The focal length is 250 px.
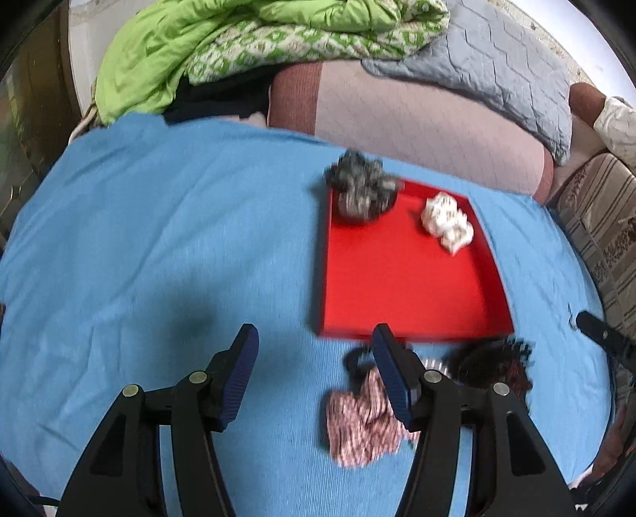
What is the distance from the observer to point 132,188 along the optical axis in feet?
0.935

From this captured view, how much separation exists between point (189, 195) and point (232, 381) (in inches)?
11.68

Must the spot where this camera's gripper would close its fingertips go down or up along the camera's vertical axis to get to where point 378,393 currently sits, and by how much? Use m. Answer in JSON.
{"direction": "down", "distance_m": 0.066}

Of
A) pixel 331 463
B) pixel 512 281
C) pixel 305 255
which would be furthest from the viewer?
pixel 512 281

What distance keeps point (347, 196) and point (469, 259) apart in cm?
20.6

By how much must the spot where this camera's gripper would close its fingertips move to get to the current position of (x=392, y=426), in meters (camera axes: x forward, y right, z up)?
(0.021, 0.059, -0.088)

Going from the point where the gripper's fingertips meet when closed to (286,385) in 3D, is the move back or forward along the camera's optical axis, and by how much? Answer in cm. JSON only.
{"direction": "forward", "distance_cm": 6.4}

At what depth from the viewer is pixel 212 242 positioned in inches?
10.29

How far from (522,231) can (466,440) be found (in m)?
0.434

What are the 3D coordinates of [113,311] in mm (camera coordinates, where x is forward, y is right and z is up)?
(191, -216, -48)

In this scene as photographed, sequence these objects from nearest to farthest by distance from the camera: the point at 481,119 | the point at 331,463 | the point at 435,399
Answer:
the point at 435,399 < the point at 331,463 < the point at 481,119

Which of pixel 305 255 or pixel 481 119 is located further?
pixel 481 119

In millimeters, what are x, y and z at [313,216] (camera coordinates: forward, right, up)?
(309, -4, 63)

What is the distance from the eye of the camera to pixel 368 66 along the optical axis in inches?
13.66

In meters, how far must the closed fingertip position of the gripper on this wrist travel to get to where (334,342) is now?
0.101

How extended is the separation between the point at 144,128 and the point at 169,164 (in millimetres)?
160

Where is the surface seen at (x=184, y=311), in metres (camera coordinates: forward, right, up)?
(0.212, -0.129, -0.044)

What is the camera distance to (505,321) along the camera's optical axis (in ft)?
0.759

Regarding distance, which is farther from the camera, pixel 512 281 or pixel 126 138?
pixel 126 138

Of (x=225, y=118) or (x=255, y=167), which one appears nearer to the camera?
(x=255, y=167)

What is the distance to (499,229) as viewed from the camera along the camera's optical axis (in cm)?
36.6

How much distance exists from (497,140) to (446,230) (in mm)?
365

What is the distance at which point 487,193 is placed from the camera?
0.442m

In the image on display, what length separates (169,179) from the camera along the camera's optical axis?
30.7 cm

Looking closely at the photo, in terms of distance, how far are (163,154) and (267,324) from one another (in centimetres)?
35.1

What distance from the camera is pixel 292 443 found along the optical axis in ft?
0.541

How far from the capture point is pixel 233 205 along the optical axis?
0.981 ft
